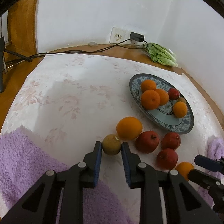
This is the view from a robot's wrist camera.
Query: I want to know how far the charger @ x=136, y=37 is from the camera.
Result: Somewhere near 41.3 cm.
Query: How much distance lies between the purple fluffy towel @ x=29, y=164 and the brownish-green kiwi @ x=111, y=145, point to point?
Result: Just about 9.7 cm.
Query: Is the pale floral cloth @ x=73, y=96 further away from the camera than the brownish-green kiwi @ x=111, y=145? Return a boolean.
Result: True
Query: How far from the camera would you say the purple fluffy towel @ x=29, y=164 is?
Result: It's 7.7 cm away.
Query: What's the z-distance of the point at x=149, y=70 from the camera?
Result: I'd estimate 32.5 cm.
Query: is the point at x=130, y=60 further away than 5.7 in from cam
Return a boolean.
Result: True
